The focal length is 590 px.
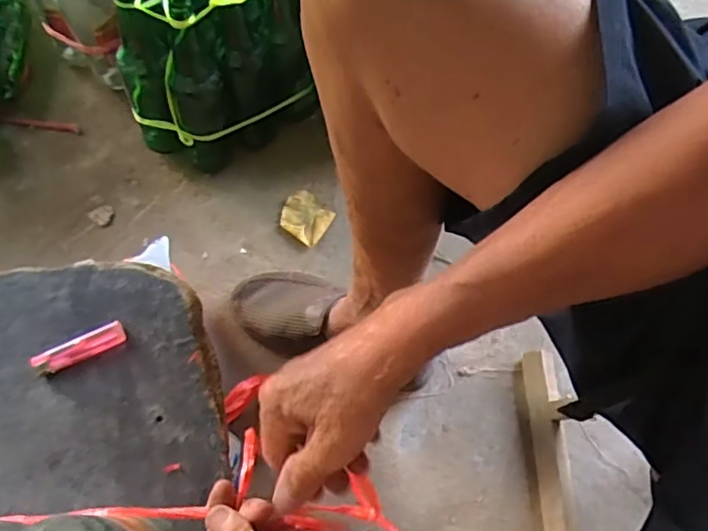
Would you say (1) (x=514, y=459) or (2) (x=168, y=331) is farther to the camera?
(1) (x=514, y=459)

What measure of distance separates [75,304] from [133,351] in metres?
0.078

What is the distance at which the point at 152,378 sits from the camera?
0.523 metres

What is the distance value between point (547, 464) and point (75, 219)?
2.446ft

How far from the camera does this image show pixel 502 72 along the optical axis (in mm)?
338

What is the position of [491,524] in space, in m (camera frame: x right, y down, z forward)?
(0.160, 0.301, 0.682)

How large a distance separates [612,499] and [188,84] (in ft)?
2.396

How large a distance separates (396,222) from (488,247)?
16.4cm

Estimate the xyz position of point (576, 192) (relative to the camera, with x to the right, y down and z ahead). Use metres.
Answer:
(0.122, -0.040, 0.321)

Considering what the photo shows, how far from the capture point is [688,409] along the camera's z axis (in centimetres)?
36.5

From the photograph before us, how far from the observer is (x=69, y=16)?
0.888m

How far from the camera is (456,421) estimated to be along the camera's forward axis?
0.746m

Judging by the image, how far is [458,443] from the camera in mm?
732

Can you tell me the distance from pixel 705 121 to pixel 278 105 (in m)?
0.679

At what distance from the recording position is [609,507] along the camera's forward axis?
0.700 metres

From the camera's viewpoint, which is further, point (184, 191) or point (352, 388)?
point (184, 191)

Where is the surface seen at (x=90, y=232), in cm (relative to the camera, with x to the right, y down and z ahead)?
(-39.3, -5.0, 87.6)

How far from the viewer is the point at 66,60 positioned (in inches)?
39.62

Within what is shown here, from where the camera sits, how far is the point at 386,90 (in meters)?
0.377

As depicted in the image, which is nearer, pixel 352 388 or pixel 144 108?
pixel 352 388

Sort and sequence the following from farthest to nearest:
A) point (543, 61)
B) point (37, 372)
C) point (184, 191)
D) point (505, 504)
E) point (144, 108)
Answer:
point (184, 191) > point (144, 108) > point (505, 504) > point (37, 372) > point (543, 61)

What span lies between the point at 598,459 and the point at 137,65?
0.769m

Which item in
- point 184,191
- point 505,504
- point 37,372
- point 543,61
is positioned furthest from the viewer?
point 184,191
